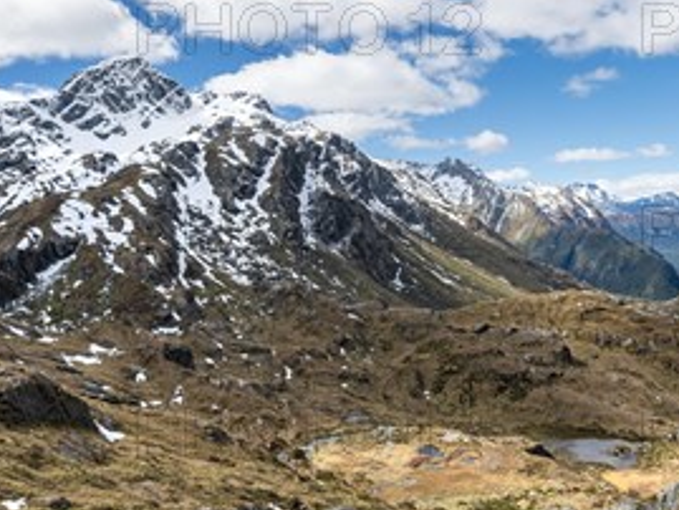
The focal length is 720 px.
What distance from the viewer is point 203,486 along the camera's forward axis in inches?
2372

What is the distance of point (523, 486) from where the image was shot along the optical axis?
76.8 metres

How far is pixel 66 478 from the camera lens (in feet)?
175

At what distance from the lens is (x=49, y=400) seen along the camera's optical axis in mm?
71535

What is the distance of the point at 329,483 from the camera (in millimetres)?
80217

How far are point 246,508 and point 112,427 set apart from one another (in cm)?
3468

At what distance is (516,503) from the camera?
58772 mm

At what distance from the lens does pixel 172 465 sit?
67530 millimetres

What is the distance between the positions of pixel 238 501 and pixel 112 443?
22.5 metres

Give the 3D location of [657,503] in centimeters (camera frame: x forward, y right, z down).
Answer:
(3193, 1448, 1127)

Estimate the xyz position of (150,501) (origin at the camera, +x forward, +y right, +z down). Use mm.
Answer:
(50857, -12871, 16977)

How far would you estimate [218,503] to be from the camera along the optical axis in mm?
53735

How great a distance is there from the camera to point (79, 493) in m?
48.9

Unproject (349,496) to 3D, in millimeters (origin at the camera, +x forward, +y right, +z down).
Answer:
(72427, 1235, 24109)

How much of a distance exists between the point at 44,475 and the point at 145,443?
2422 centimetres
